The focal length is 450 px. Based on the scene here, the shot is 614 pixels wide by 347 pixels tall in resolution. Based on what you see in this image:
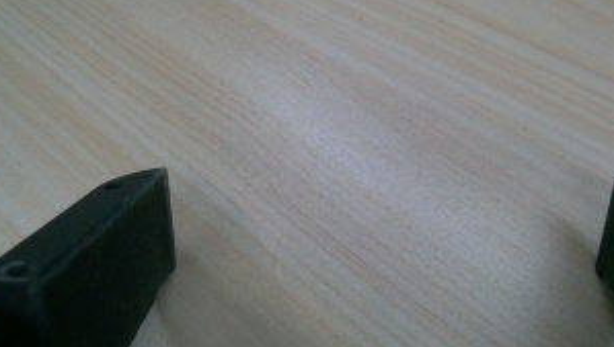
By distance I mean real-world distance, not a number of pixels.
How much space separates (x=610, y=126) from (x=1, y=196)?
151mm

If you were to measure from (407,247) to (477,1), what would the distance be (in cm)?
7.9

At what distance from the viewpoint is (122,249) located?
0.068 meters

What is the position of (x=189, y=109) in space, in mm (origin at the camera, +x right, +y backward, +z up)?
(-30, -118, 17)

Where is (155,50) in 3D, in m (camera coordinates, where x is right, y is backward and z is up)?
(-0.042, -0.127, 0.035)

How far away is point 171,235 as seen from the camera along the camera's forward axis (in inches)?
3.46

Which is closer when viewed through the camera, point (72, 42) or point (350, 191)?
point (350, 191)

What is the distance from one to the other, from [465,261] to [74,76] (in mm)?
112

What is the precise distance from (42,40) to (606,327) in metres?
0.160

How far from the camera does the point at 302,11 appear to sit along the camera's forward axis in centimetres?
13.0

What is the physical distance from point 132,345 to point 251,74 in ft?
0.230

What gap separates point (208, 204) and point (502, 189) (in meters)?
0.069

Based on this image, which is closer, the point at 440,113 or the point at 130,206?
the point at 130,206

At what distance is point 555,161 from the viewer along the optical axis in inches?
4.12

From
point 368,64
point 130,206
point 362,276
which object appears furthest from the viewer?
point 368,64

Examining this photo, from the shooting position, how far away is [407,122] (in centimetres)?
11.2

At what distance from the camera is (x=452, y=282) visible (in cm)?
9.5

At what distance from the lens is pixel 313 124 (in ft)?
0.372

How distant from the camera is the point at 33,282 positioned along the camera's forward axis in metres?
0.052

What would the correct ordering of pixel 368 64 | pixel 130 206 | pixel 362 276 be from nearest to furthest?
pixel 130 206, pixel 362 276, pixel 368 64

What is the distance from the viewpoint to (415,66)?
11.9 cm

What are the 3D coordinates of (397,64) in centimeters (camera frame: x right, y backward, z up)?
(2.5, -12.0, 3.0)

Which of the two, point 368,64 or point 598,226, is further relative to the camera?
point 368,64
